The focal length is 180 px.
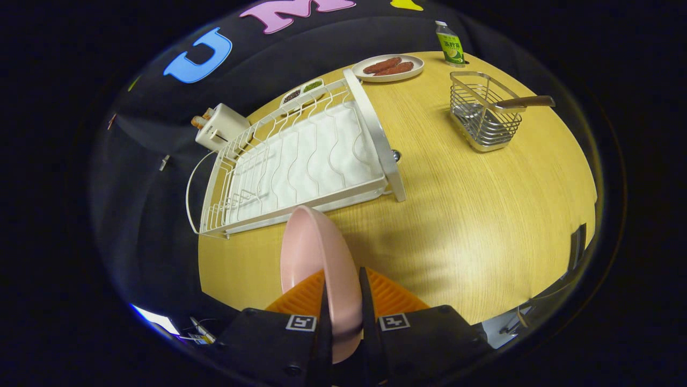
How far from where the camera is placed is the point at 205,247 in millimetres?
391

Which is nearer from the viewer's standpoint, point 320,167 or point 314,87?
point 320,167

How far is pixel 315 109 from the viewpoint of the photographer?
353 mm

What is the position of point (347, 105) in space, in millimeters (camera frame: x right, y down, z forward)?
(-2, -224, 313)

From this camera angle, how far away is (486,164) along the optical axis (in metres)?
0.184

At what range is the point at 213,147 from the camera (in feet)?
1.203

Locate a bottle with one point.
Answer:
(450, 44)

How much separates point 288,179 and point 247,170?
0.524 feet

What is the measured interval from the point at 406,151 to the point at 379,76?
0.239 meters

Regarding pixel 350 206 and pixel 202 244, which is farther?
pixel 202 244

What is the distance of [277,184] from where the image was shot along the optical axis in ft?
1.042

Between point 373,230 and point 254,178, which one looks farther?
point 254,178

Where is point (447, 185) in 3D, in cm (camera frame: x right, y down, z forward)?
(12.8, -2.3, 20.2)

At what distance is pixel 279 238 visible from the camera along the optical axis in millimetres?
281

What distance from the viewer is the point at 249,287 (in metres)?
0.273

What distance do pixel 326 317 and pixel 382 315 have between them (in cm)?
2.9

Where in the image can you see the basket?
[482, 116]

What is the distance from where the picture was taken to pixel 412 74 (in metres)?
0.283

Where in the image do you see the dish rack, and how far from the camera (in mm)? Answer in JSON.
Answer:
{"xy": [300, 161], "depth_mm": 311}

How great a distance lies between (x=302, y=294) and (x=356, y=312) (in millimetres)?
37
